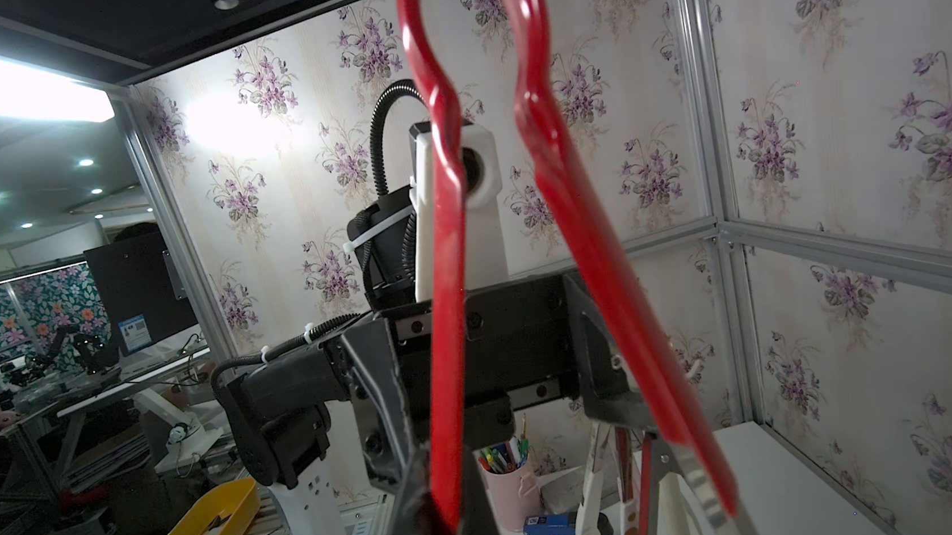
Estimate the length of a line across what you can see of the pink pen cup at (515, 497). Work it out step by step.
Actual size ≈ 10.3 cm
Edge pixels: (509, 472), (522, 526)
Apparent size = √((522 - 509)² + (526 - 472)²) = 56 px
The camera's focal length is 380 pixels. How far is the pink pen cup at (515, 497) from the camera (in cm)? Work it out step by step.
Depth = focal length · actual size / apparent size = 380 · 10.3 / 56 = 69.9 cm
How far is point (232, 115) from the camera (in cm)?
73.5
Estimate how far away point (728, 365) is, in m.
0.79
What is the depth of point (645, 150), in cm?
71.7
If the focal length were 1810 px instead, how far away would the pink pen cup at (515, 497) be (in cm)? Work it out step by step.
Depth = focal length · actual size / apparent size = 1810 · 10.3 / 56 = 332.9 cm
